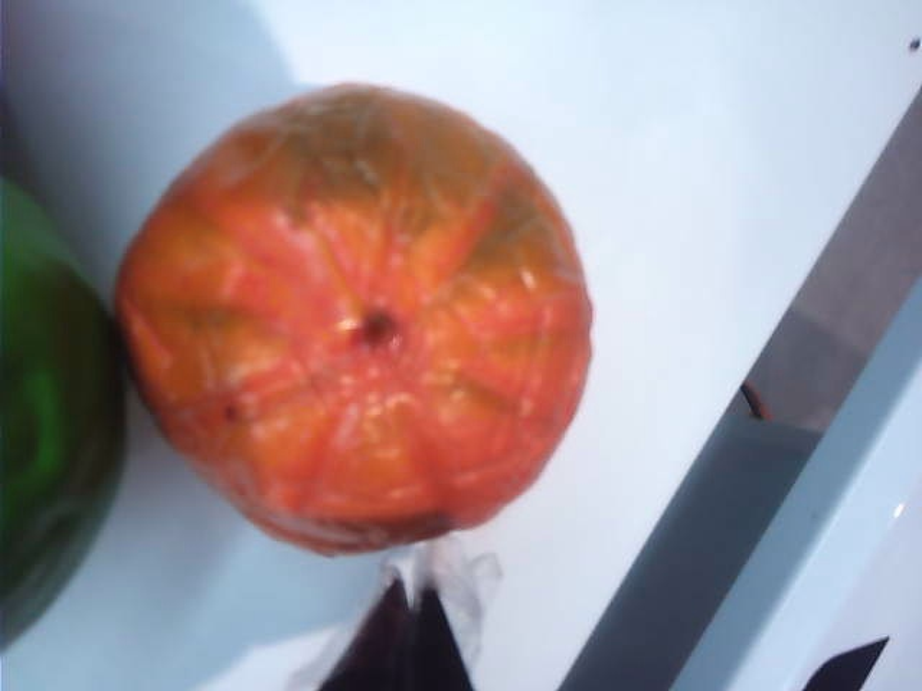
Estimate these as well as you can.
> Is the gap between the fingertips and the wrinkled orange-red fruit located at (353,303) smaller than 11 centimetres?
Yep
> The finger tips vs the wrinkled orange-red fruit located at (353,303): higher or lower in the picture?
Lower
